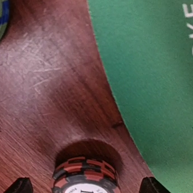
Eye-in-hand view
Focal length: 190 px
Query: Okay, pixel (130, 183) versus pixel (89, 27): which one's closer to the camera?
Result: Pixel (89, 27)
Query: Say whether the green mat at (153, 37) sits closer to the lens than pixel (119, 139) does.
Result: Yes
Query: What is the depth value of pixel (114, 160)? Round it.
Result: 0.11 m
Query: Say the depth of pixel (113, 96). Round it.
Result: 0.09 m
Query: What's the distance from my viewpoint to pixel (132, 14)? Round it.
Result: 0.08 m
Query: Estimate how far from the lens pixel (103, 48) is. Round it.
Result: 0.08 m
